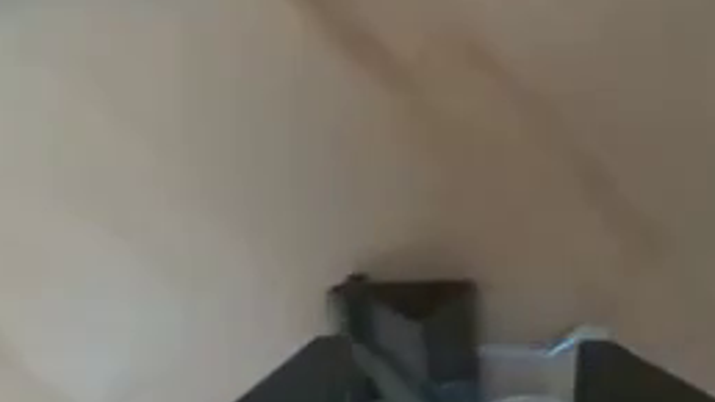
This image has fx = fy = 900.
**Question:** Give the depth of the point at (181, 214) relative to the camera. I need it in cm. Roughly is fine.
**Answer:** 13

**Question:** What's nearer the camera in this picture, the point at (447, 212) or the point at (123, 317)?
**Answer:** point at (447, 212)

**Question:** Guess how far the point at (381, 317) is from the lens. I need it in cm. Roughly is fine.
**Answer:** 13

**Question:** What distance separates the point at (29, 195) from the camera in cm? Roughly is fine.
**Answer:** 14

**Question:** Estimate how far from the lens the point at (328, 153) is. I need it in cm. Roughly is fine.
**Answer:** 13

